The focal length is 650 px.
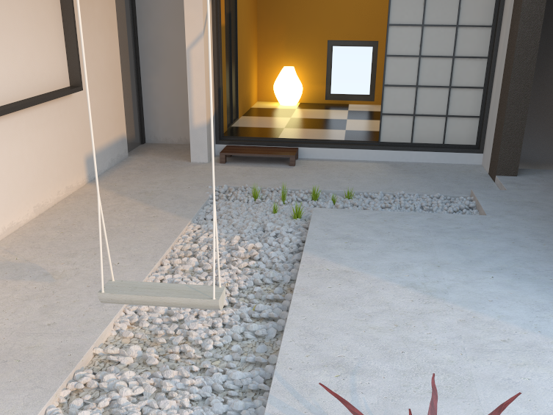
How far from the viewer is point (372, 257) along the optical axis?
3697mm

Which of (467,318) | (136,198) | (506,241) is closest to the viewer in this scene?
(467,318)

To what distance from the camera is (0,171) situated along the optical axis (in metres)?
4.09

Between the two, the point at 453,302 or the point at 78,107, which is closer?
the point at 453,302

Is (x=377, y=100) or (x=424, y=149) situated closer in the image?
(x=424, y=149)

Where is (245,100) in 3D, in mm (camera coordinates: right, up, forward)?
(-377, 1292, 8179)

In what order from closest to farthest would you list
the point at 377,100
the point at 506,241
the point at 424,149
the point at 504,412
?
the point at 504,412
the point at 506,241
the point at 424,149
the point at 377,100

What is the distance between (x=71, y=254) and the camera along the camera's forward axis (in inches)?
152

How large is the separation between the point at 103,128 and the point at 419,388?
13.7 feet

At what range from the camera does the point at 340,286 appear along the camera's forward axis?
10.8 ft

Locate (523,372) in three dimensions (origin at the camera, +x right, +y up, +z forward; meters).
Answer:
(0.98, -0.65, 2.50)

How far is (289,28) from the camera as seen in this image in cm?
884

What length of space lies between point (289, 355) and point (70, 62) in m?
3.31

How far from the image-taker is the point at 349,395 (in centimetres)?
233

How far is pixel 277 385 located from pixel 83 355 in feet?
2.93

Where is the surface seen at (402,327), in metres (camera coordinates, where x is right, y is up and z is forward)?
(0.56, -0.54, 2.86)

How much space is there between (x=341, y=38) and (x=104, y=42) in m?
3.87

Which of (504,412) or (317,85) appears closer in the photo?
(504,412)

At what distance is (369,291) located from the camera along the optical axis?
10.6ft

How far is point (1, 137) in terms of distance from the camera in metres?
4.11

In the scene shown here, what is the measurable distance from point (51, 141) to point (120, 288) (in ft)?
8.76

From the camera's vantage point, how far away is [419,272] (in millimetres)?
3482

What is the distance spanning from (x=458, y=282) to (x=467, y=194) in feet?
6.61
